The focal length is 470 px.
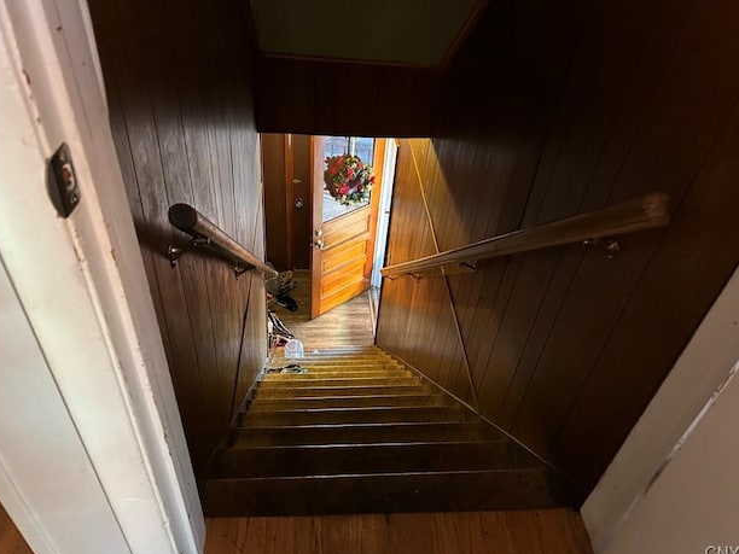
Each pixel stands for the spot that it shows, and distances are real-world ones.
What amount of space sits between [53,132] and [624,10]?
1134 millimetres

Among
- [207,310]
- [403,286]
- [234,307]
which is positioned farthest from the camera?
[403,286]

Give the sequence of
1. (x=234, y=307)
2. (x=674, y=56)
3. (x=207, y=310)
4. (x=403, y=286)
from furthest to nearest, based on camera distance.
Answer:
(x=403, y=286), (x=234, y=307), (x=207, y=310), (x=674, y=56)

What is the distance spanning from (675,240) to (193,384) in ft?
3.94

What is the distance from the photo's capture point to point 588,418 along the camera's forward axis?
1243 millimetres

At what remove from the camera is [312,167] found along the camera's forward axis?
3.86 meters

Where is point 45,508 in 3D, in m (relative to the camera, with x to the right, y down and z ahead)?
(-0.55, 0.39, 0.80)

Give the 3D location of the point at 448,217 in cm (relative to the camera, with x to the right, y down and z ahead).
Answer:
(41, -30, 243)

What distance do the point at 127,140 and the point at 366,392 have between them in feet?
7.17

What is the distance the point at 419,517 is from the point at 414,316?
1.97 metres

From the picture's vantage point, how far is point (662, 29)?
0.93 meters

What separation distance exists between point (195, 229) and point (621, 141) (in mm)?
985

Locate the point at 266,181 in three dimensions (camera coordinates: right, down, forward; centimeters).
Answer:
(-112, -103, 514)

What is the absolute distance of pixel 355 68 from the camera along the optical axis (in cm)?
263

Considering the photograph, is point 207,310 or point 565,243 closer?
point 565,243

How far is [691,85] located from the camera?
2.84 feet

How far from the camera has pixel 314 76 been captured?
2650mm

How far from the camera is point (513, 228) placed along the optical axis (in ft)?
5.34

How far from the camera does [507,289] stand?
1.67 metres

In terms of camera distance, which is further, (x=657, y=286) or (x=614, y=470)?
(x=614, y=470)

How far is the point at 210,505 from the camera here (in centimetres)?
130

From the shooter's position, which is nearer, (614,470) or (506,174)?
(614,470)

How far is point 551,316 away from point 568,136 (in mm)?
508
